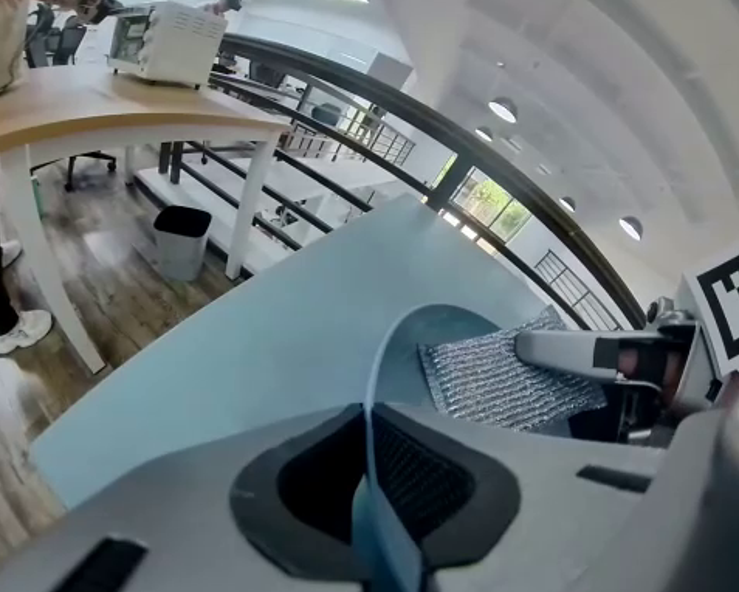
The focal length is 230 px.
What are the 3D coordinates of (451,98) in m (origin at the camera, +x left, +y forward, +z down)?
(-2.188, 4.869, -5.176)

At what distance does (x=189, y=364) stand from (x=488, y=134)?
7.350 metres

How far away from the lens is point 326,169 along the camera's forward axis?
9.776 feet

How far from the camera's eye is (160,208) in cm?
109.8

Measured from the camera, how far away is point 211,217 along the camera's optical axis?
37.85 inches

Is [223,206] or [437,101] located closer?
[223,206]

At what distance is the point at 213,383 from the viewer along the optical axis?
0.100 m

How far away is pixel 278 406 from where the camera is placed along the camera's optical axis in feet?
0.365

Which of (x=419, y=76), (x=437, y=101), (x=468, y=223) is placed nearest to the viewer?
(x=468, y=223)

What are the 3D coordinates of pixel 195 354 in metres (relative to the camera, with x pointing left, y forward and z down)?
(0.091, 0.104, 0.031)

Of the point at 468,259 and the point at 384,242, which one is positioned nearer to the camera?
the point at 384,242

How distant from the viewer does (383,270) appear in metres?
0.262

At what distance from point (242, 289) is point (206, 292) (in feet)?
3.657

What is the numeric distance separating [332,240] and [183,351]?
18.3cm

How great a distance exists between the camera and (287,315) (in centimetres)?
15.3

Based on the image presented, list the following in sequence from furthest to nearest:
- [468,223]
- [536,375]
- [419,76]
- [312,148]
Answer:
[419,76], [312,148], [468,223], [536,375]

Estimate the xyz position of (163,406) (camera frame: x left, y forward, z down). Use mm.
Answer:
(94, 80, 51)

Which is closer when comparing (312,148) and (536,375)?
(536,375)

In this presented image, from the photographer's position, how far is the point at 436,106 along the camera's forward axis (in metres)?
5.217

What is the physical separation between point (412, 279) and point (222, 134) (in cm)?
63.7

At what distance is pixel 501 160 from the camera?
0.644 metres

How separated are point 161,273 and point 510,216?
7.367 meters

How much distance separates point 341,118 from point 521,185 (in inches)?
129.02
